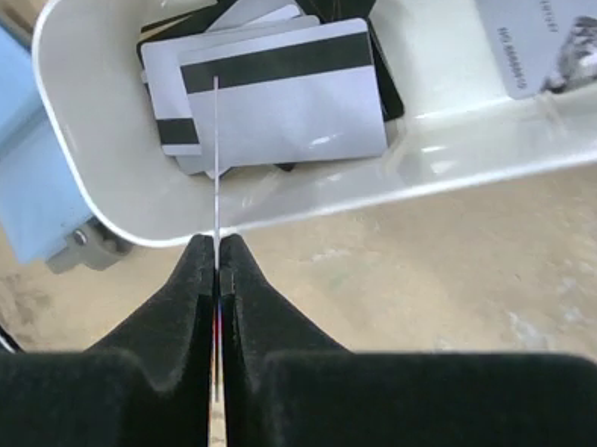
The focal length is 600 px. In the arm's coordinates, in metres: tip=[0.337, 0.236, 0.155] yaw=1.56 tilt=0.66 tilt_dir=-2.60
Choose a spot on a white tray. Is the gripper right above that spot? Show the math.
White tray: pixel (108, 211)
Going straight down, the gripper lands at: (320, 136)
Gap right in the image ≈ -0.074 m
Gap up in the image ≈ -0.027 m
Image right, in the arm's axes = (cos(yaw), sin(yaw)) = (cos(1.56), sin(1.56)) = (0.011, 1.000)
Image up, in the arm's axes = (-sin(yaw), cos(yaw)) = (-1.000, 0.011)
Move = gap right · image right + gap up · image up = -0.074 · (0.011, 1.000) + (-0.027) · (-1.000, 0.011) = (0.026, -0.074) m
Target = tip + move = (0.337, 0.236) + (0.026, -0.074) = (0.363, 0.162) m
Distance to move = √(0.026² + (-0.074)²) = 0.078 m
Lined up (within 0.02 m)? 0.078 ≥ 0.02, so no
